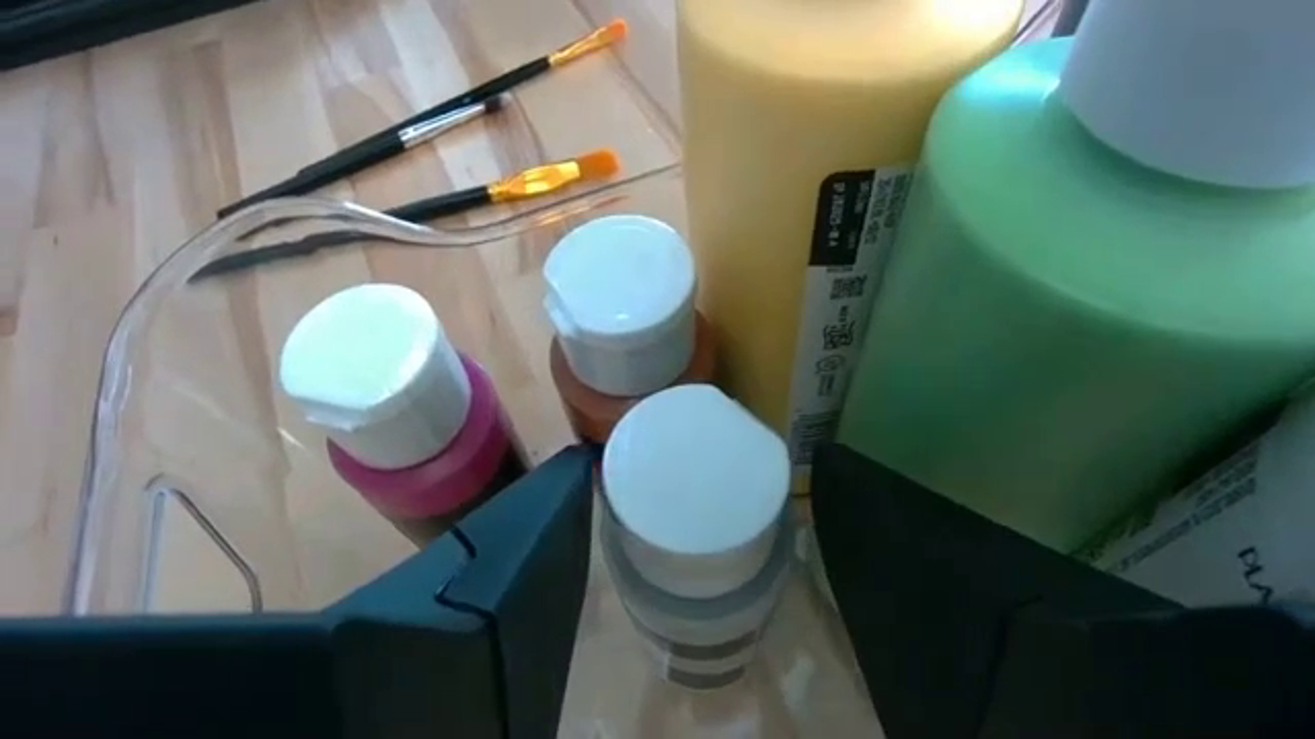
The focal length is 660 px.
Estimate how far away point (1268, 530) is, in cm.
6.6
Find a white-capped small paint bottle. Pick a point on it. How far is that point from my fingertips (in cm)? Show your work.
Where the fingertips would meet: pixel (719, 478), depth ≈ 10.9 cm
White-capped small paint bottle: pixel (695, 460), depth ≈ 9.8 cm
Forward = object depth − fingertip depth = 9.8 − 10.9 = -1.1 cm
Right of the fingertips ≈ -0.5 cm
Down from the fingertips ≈ -0.4 cm
Distance = √(forward² + right² + down²) = √((-1.1)² + (-0.5)² + (-0.4)²) = 1.3 cm
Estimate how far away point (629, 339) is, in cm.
11.1
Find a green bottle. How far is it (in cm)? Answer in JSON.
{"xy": [1094, 325], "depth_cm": 6.6}
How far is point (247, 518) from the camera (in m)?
0.21
